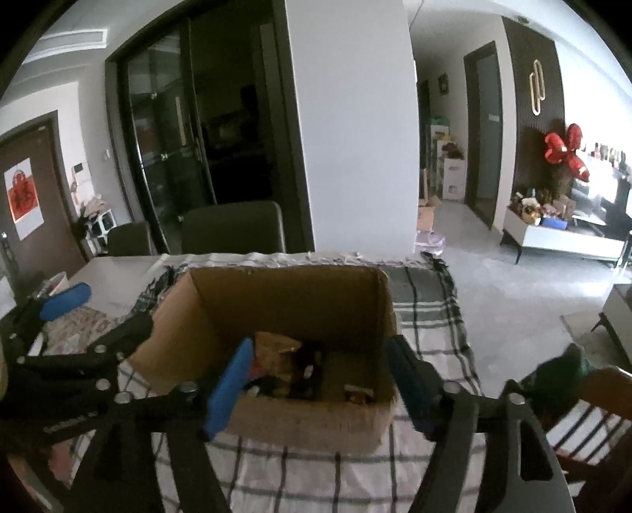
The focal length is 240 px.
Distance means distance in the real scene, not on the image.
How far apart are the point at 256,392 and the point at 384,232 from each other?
1.219 metres

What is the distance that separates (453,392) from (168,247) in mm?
2224

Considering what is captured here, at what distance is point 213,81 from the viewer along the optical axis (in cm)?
107.4

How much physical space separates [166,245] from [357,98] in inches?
71.74

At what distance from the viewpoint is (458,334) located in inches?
12.74

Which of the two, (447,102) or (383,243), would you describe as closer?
(383,243)

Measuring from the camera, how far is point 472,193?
2652mm

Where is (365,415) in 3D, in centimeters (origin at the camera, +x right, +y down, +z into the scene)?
(2.7, 8.6, 12.6)

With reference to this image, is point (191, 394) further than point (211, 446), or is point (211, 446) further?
point (211, 446)

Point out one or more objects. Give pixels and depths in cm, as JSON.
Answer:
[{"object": "checked tablecloth", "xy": [431, 316], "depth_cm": 37.0}]

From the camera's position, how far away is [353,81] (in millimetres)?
895

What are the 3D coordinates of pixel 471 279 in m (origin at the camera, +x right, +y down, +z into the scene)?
(1.103, 0.058, 1.536)

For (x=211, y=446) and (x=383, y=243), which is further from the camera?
(x=383, y=243)

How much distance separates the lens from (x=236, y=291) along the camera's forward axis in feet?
0.909

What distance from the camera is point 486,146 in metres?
2.081

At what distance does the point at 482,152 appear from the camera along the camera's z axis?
2.216 m

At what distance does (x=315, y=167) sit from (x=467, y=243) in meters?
1.623

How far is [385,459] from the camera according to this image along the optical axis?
0.199 metres
